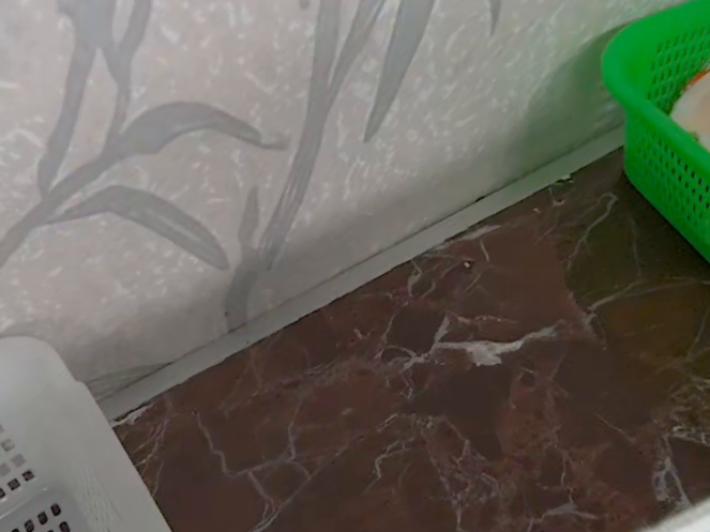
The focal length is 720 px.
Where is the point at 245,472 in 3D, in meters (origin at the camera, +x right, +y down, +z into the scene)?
(-0.075, 0.130, 0.466)

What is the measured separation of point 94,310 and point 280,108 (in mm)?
182

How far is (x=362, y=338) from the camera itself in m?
0.536

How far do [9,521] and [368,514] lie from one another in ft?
0.769

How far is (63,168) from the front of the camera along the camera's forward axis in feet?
1.378

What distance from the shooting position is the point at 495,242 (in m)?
0.591

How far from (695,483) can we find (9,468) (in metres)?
0.428

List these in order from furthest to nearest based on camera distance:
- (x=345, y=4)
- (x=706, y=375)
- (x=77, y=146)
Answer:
(x=706, y=375), (x=345, y=4), (x=77, y=146)

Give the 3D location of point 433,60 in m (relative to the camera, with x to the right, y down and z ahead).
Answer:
(0.051, -0.134, 0.541)

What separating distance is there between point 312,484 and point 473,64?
313 mm

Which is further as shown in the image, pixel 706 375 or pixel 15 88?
pixel 706 375

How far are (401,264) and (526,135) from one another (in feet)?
0.529

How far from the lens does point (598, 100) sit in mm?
672

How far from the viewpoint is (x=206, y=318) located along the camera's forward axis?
1.812ft

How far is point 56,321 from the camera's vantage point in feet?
1.559

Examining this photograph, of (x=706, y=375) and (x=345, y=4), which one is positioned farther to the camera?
(x=706, y=375)

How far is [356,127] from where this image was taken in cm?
53.5

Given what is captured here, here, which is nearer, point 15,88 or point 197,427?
point 15,88

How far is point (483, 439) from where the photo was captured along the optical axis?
0.477 meters

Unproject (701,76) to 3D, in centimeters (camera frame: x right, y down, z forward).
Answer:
(26.9, -13.6, 62.2)

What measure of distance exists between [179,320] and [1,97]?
0.683 ft

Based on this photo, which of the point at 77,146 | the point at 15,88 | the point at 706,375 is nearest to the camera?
the point at 15,88

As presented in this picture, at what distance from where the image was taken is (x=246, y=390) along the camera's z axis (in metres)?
0.510
